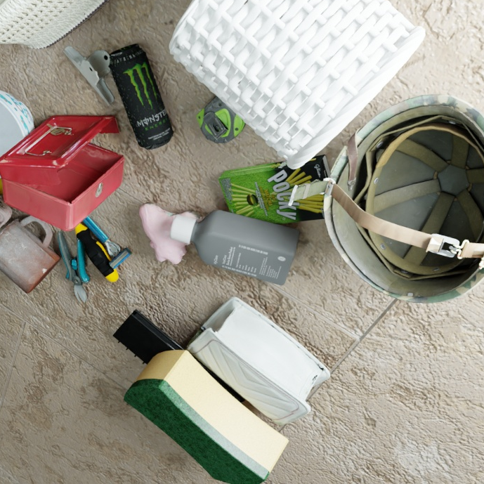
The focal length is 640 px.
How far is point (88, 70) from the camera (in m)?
0.888
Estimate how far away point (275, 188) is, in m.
0.861
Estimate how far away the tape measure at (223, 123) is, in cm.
84.8
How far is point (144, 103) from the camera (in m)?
0.850
